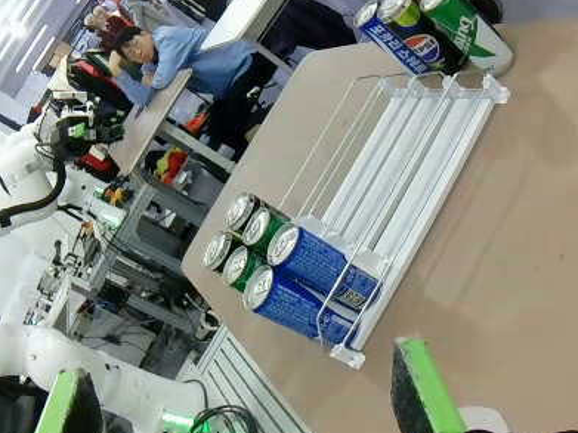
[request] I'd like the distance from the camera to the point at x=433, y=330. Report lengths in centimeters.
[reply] Roughly 53.6 cm
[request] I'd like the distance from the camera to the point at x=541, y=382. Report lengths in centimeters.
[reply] Roughly 40.5 cm
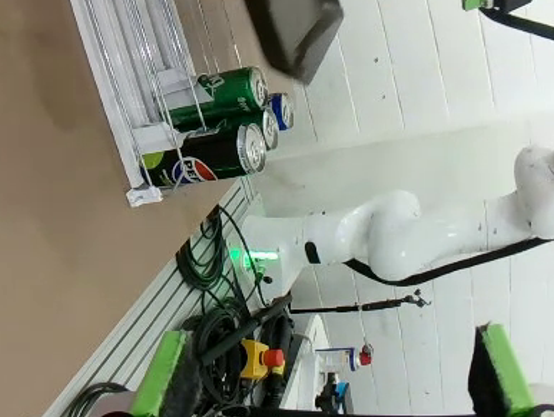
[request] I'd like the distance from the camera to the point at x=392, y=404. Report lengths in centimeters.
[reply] Roughly 266.0 cm
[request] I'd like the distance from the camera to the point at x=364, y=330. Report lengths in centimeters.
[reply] Roughly 250.7 cm
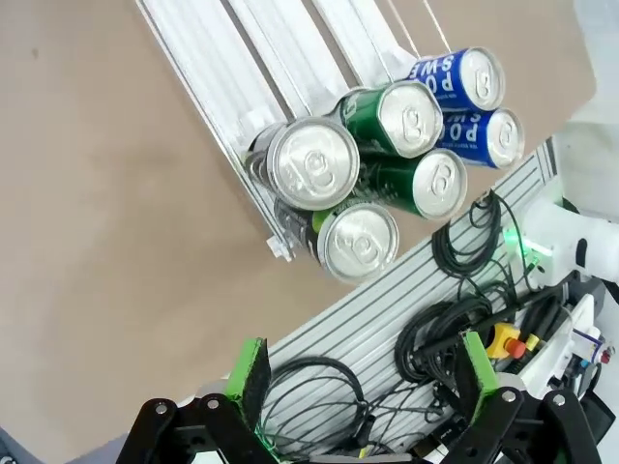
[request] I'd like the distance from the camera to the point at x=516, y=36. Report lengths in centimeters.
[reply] Roughly 39.6 cm
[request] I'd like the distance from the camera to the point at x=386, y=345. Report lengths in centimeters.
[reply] Roughly 63.0 cm
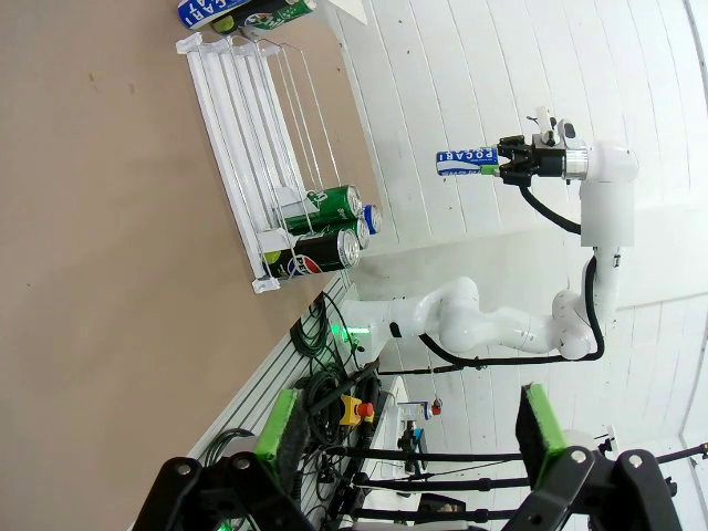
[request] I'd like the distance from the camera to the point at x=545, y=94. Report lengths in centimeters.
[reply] Roughly 164.0 cm
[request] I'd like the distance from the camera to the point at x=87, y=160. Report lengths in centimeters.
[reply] Roughly 32.8 cm
